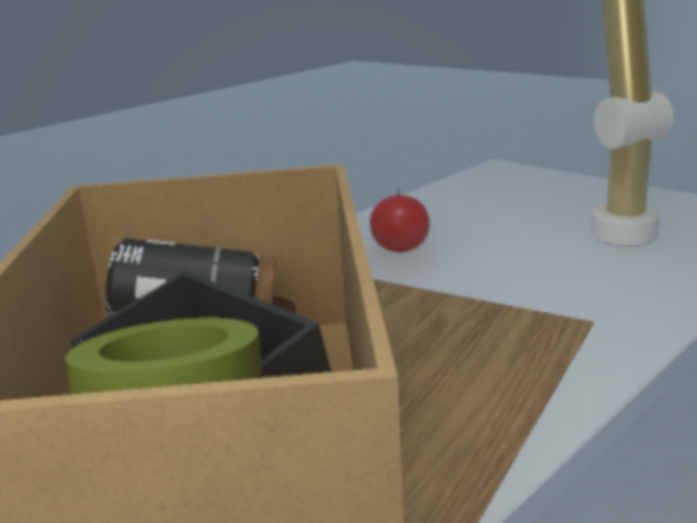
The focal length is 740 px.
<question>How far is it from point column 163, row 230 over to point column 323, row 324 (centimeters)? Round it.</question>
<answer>19 cm</answer>
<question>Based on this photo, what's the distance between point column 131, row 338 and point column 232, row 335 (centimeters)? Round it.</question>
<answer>7 cm</answer>
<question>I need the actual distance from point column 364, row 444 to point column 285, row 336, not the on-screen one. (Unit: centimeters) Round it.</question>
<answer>15 cm</answer>
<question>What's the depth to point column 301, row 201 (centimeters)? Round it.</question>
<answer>71 cm</answer>
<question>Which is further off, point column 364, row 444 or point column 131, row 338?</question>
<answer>point column 131, row 338</answer>
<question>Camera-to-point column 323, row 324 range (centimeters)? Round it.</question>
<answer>76 cm</answer>
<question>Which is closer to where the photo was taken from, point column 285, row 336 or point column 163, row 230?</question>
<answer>point column 285, row 336</answer>
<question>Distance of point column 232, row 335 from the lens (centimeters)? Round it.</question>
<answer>44 cm</answer>
